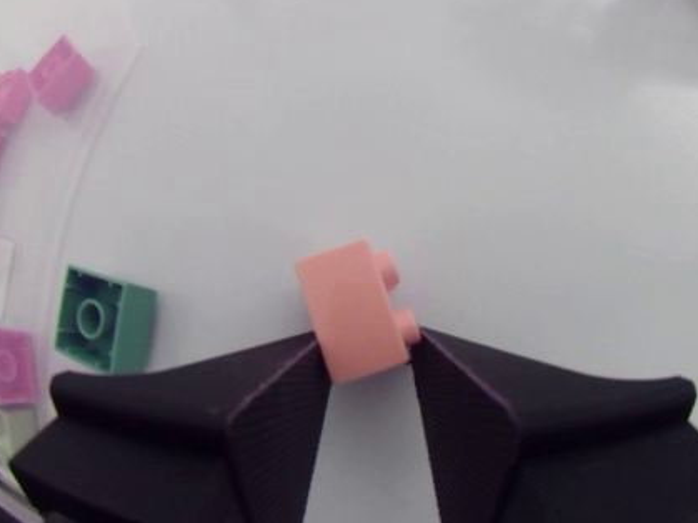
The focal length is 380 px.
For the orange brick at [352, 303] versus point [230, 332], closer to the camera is the orange brick at [352, 303].
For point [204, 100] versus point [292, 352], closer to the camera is point [292, 352].
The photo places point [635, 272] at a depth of 0.113 m.
